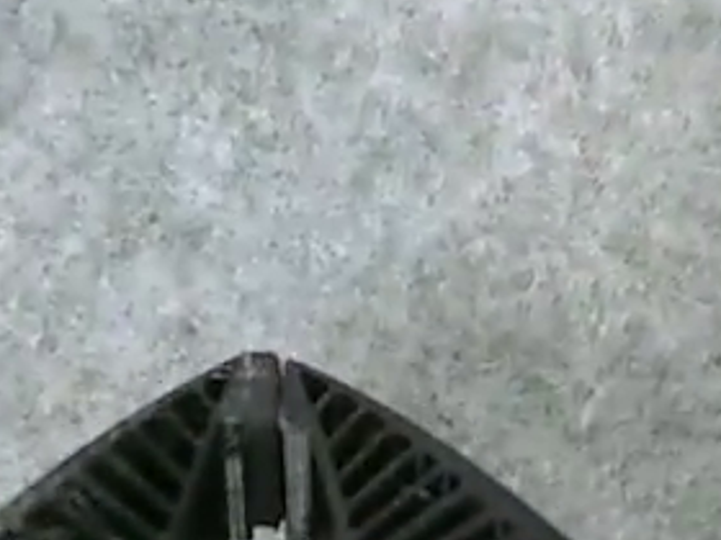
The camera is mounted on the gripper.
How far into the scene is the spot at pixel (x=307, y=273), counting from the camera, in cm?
~15.3 centimeters

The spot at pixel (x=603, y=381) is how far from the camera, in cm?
~15.8 centimeters

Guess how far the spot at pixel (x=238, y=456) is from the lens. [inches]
~4.6 inches

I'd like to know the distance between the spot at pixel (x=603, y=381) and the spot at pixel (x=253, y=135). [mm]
~57 millimeters

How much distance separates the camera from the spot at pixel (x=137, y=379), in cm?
~15.0 centimeters

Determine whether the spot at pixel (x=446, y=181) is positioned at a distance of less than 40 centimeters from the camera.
Yes

